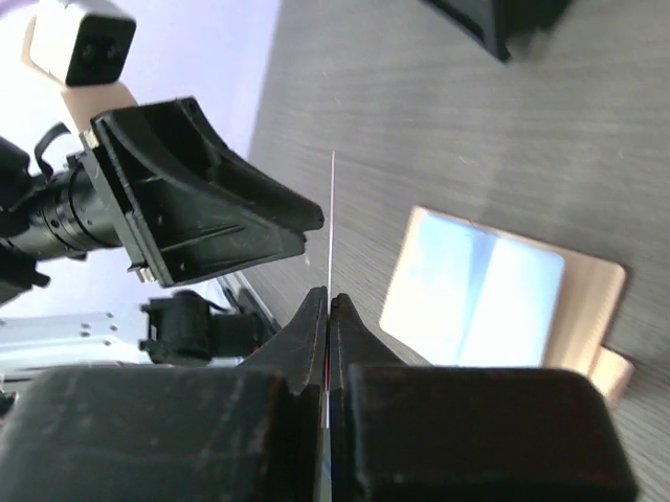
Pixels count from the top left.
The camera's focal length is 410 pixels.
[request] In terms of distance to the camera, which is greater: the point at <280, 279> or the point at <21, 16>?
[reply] the point at <280, 279>
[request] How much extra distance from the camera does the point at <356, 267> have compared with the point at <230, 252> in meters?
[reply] 0.16 m
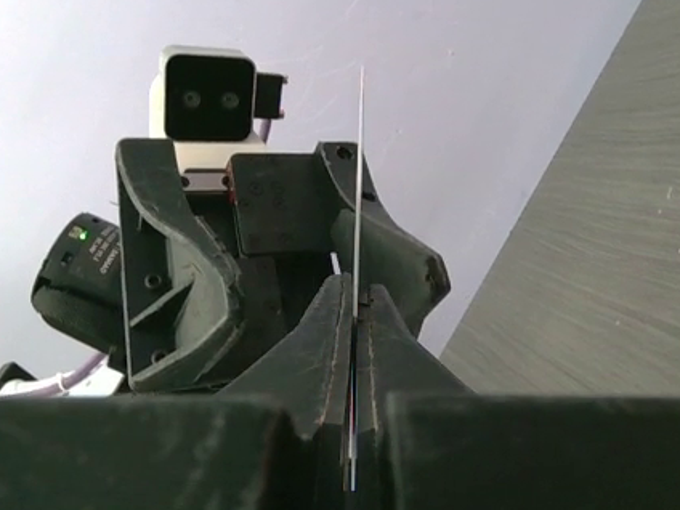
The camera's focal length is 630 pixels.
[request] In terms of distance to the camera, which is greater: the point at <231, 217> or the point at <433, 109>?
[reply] the point at <433, 109>
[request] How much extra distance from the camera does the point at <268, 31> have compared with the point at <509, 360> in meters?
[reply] 0.13 m
